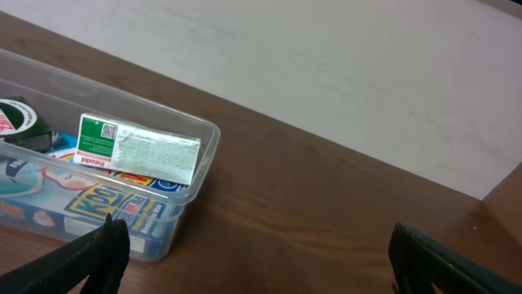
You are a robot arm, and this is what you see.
Shift needed to aim at the container located at (62, 94), excluding any forward motion, in meters? Roughly is fine.

left 0.21 meters; up 0.00 meters

How far laterally do the gripper fingers have to travel to be aligned with the dark green Zam-Buk box located at (26, 131), in meters? Roughly is fine.

left 0.22 meters

how far do the fingers have to go forward to get to the container located at (62, 94)
Give it in meters. Roughly is fine.

0.21 meters

How far in the gripper's pointing direction does the dark green Zam-Buk box located at (26, 131) lie beyond the fingertips, in meters? Roughly is fine.

0.15 meters

